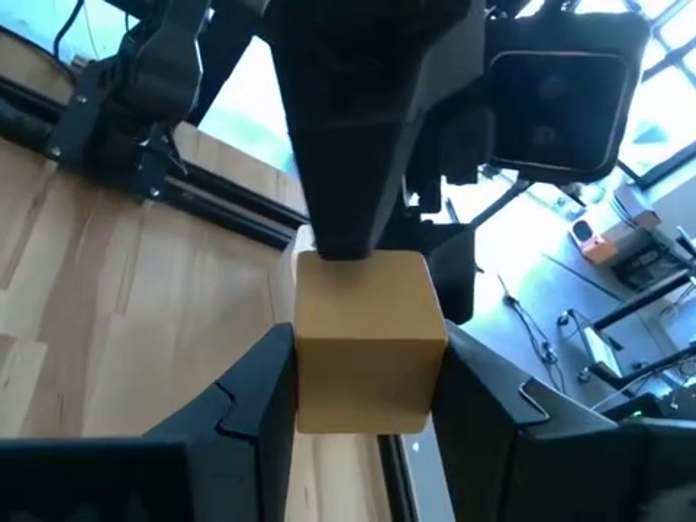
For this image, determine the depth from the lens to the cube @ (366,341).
Roughly 9.0 cm.
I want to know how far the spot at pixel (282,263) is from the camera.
58.7 cm, roughly.
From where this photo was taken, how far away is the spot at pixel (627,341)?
Estimated at 374.6 cm.
